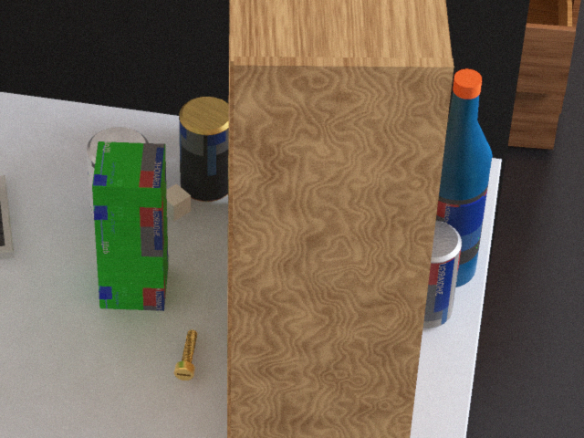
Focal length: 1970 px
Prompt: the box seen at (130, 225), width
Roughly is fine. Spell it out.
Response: eight centimetres

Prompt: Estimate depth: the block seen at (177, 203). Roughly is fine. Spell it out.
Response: two hundred thirty-eight centimetres

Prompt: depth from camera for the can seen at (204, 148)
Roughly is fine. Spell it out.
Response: two hundred thirty-five centimetres

